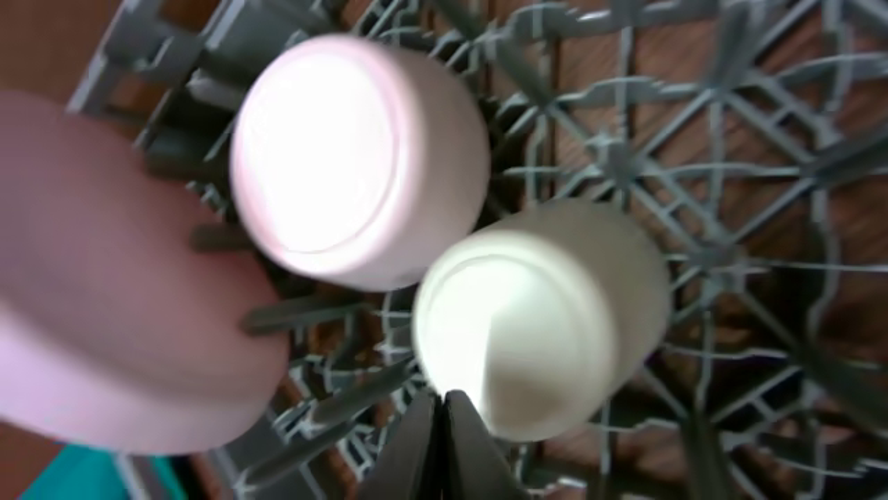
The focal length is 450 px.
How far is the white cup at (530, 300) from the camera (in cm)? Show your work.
Physical size: about 5.8 cm
Edges: (468, 237), (618, 388)
Size in pixels = sqrt((618 - 468)^2 + (388 - 237)^2) = 213 px
Depth = focal length * physical size / size in pixels = 450 * 5.8 / 213 = 12.3 cm
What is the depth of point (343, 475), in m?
0.289
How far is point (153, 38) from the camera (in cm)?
23.7
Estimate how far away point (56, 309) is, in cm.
13.5
